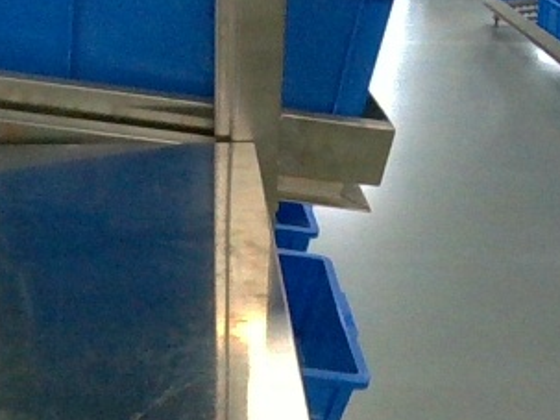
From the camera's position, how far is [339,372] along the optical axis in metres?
1.076

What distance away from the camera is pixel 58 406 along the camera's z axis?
39.3 cm

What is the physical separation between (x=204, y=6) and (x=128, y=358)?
0.453m

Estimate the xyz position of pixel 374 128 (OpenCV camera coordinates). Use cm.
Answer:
(10.0, -8.7, 82.3)

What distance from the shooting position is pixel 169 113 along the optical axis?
78.1 cm

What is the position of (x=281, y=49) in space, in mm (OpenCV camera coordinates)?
(0, -152, 714)

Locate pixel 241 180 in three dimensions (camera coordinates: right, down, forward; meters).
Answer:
(-0.036, -0.027, 0.675)

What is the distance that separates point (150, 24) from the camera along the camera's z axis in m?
0.784

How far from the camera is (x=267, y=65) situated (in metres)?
0.719

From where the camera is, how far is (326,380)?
1058mm

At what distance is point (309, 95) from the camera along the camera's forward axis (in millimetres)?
831

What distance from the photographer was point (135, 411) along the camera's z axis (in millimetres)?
394

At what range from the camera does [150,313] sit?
1.578ft
